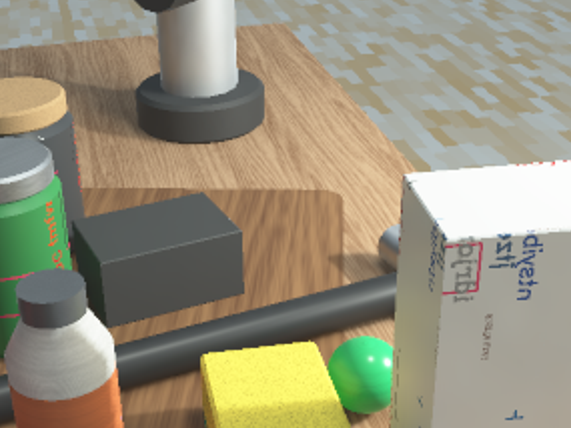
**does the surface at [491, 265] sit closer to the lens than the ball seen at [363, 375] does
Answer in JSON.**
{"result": true}

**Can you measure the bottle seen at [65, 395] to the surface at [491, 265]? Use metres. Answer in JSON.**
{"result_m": 0.188}

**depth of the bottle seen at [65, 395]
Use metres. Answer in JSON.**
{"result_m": 0.420}

